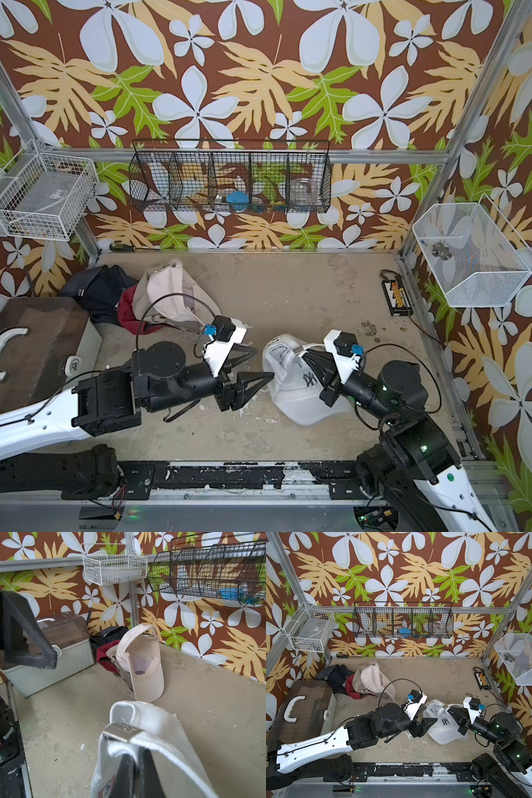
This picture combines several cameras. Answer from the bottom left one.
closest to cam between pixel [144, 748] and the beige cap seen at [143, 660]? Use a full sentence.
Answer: When pixel [144, 748] and the beige cap seen at [143, 660] are compared by distance to the camera, the closer is pixel [144, 748].
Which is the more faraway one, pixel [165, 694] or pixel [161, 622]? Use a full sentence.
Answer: Of pixel [165, 694] and pixel [161, 622], the one farther from the camera is pixel [161, 622].
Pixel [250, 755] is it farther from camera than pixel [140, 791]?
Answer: Yep
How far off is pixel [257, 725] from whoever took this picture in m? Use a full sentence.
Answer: Seen from the camera, pixel [257, 725] lies at a depth of 0.415 metres.
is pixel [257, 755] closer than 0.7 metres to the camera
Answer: Yep
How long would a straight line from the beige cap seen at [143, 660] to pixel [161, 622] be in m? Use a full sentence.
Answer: Pixel [161, 622] lies at a distance from the beige cap seen at [143, 660] of about 0.346 metres.
